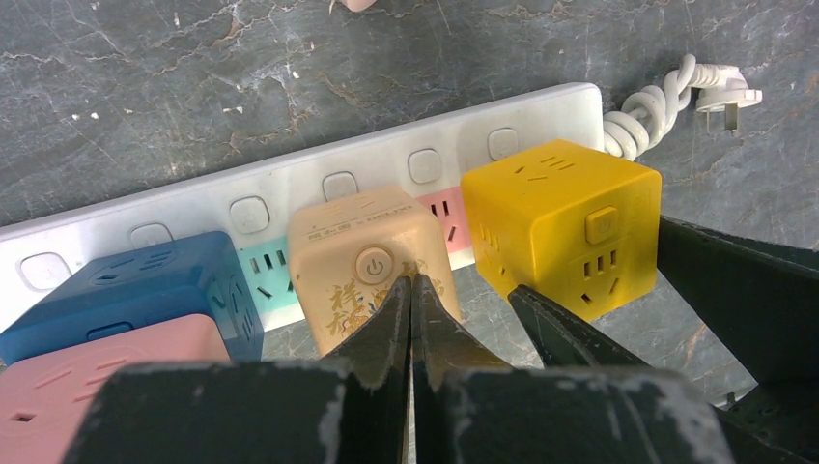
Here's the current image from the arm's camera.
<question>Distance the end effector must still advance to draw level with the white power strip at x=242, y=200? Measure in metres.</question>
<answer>About 0.048 metres, forward only.</answer>
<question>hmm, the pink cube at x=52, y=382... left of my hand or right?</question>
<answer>Left, judging by the image.</answer>
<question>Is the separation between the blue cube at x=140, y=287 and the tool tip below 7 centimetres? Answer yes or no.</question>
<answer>No</answer>
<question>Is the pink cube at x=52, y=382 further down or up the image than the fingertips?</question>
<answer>In the image, the pink cube at x=52, y=382 appears further down.</answer>
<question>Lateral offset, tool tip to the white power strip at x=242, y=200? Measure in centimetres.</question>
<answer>Approximately 7.4 centimetres to the left.</answer>
